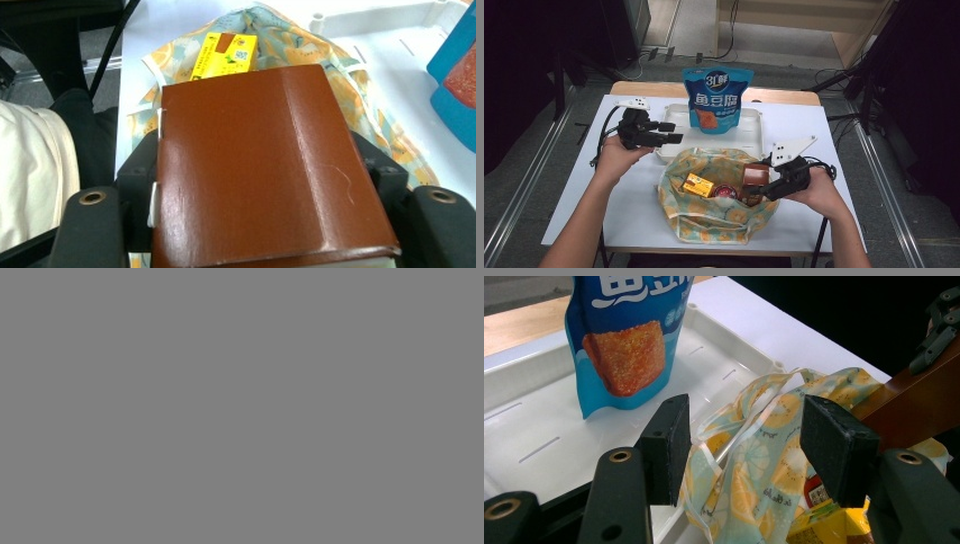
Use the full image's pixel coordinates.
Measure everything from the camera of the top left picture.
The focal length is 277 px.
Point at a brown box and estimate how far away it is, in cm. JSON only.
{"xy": [264, 175], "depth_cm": 7.6}
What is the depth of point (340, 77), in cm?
24.4
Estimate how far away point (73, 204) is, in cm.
6.7
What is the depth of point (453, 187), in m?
0.248
